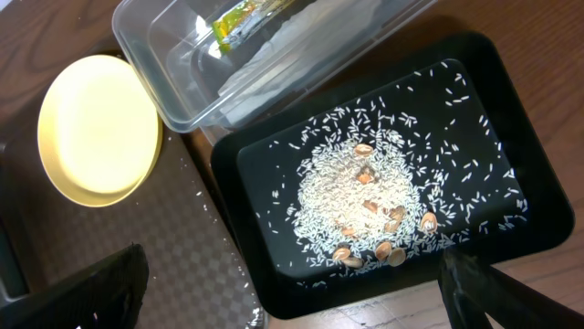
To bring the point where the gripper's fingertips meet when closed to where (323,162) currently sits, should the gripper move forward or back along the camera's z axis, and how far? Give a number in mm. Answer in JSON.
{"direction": "forward", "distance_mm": 209}

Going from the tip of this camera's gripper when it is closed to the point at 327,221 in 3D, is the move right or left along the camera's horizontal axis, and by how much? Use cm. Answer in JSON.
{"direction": "right", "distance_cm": 3.9}

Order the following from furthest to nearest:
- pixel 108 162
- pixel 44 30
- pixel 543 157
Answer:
pixel 44 30
pixel 108 162
pixel 543 157

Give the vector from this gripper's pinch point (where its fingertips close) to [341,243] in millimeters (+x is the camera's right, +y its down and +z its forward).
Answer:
(53, 46, 203)

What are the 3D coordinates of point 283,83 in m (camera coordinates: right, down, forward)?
(-0.006, -0.079, 0.293)

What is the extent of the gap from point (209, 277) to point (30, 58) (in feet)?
1.31

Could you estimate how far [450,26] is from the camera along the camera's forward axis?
10.84 inches

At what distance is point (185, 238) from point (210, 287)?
62 millimetres

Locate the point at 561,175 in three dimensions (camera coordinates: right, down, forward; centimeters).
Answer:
(23.4, 1.1, 25.3)

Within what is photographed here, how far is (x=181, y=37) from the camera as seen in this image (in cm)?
31.5

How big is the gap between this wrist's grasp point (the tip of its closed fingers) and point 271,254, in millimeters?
235

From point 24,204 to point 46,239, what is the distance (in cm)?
6.3

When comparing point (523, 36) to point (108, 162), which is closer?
point (523, 36)

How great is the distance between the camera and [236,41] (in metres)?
0.31

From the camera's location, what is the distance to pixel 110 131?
0.37 meters

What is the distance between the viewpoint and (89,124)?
382mm

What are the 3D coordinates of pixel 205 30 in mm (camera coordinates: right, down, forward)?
(-91, -145, 322)

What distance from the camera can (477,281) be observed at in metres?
0.08

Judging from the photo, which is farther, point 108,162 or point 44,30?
point 44,30

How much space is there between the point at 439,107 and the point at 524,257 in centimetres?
15.2

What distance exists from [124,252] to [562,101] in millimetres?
338

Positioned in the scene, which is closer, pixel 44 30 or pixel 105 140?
pixel 105 140

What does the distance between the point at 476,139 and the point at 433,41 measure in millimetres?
100

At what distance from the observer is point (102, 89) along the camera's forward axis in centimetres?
37.7

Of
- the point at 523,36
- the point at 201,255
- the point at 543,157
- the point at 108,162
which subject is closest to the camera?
the point at 543,157

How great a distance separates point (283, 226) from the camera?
1.037 feet

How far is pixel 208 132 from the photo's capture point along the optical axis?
33.6cm
